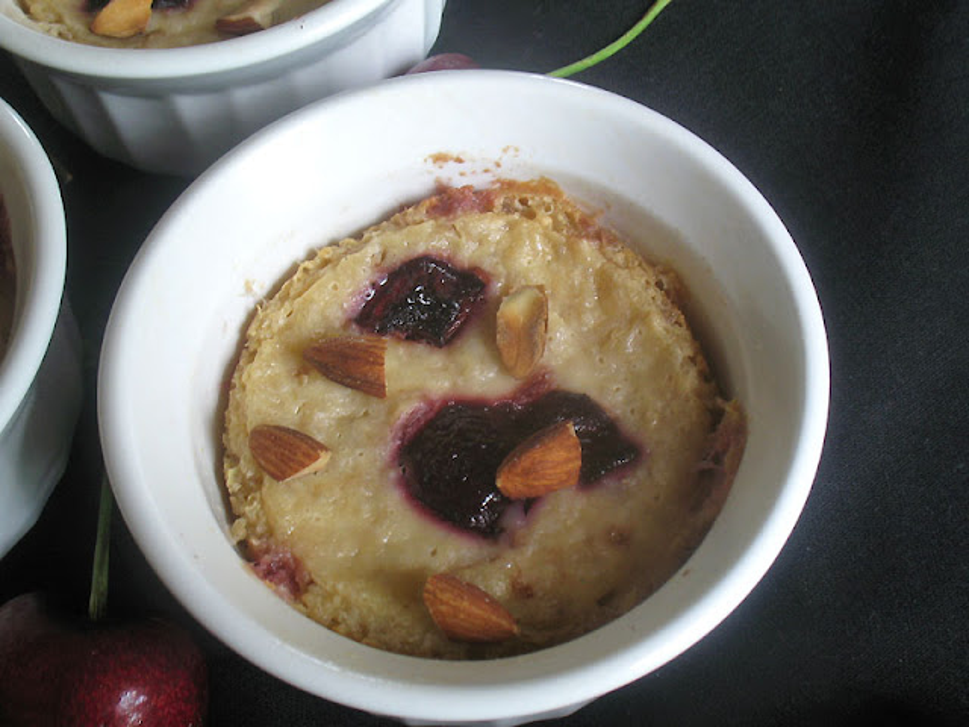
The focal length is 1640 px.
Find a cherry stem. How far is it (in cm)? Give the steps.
Location: (100, 555)
Endpoints: (96, 620), (106, 476)
Apparent span = sqrt((106 - 96)^2 + (620 - 476)^2) = 144 px
Actual span ≈ 2.0 cm
Distance from the camera = focal length * actual span / apparent span = 1640 * 2.0 / 144 = 22.8 cm
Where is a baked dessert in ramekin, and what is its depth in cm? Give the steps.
Location: (474, 430)
Endpoints: (229, 480), (715, 380)
Apparent span = sqrt((715 - 229)^2 + (480 - 380)^2) = 496 px
Actual span ≈ 6.5 cm
Distance from the camera = focal length * actual span / apparent span = 1640 * 6.5 / 496 = 21.5 cm
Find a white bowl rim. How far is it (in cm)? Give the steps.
Location: (498, 688)
Endpoints: (196, 615), (825, 343)
Apparent span = sqrt((825 - 196)^2 + (615 - 343)^2) = 685 px
Actual span ≈ 8.0 cm
Distance from the camera = focal length * actual span / apparent span = 1640 * 8.0 / 685 = 19.2 cm
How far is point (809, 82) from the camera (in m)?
0.27
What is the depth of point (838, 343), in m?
0.25
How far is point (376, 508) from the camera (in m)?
0.21
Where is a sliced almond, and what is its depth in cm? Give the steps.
Location: (467, 611)
Endpoints: (424, 586), (517, 635)
Apparent span = sqrt((517 - 424)^2 + (635 - 586)^2) = 105 px
Actual span ≈ 1.3 cm
Distance from the camera = focal length * actual span / apparent span = 1640 * 1.3 / 105 = 20.3 cm
